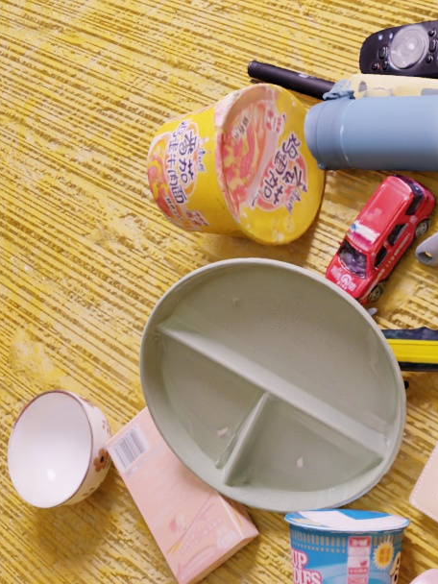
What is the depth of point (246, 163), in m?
0.739
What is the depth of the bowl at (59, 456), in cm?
86.7
